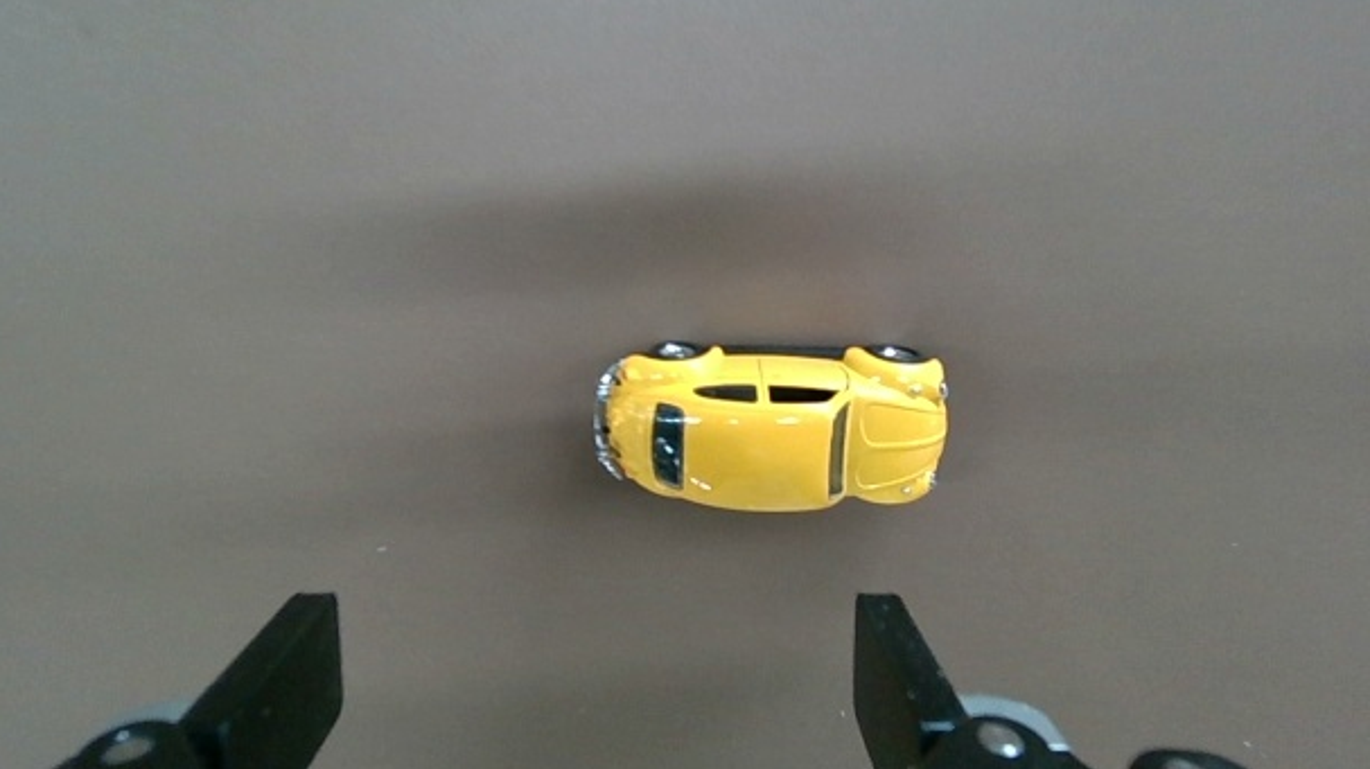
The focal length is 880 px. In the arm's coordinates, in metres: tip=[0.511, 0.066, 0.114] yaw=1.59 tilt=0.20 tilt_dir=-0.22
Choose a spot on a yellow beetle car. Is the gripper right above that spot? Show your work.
Yellow beetle car: at (725, 427)
Going straight down, the gripper lands at: (636, 387)
Gap right in the picture: about 0.027 m
Gap up in the picture: about -0.007 m
Picture right, in the arm's axes = (cos(yaw), sin(yaw)) = (cos(1.59), sin(1.59)) = (-0.019, 1.000)
Picture up, in the arm's axes = (-sin(yaw), cos(yaw)) = (-1.000, -0.019)
Move = gap right * picture right + gap up * picture up = 0.027 * (-0.019, 1.000) + (-0.007) * (-1.000, -0.019) = (0.006, 0.027) m
New position = tip + move = (0.511, 0.066) + (0.006, 0.027) = (0.517, 0.093) m
Distance to move = sqrt(0.006^2 + 0.027^2) = 0.028 m
Lined up (within 0.02 m)? 0.028 >= 0.02, so no
